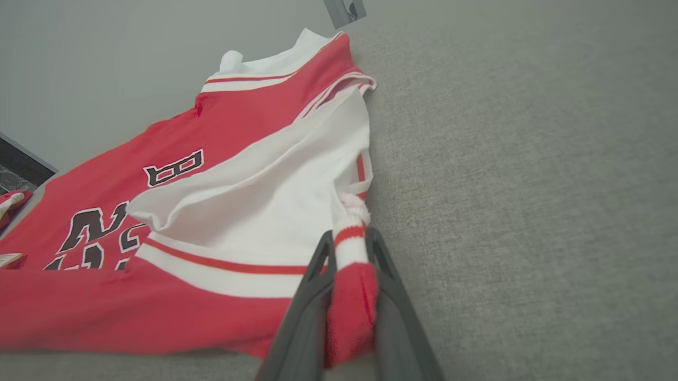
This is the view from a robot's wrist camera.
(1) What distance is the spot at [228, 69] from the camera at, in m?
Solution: 0.281 metres.
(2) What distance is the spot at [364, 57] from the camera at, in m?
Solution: 0.236 metres.
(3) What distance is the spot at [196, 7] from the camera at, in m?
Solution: 0.587 metres.
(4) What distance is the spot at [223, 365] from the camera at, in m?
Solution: 0.117 metres.
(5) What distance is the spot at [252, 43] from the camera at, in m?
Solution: 0.633 metres.
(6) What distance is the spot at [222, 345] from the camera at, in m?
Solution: 0.118 metres.
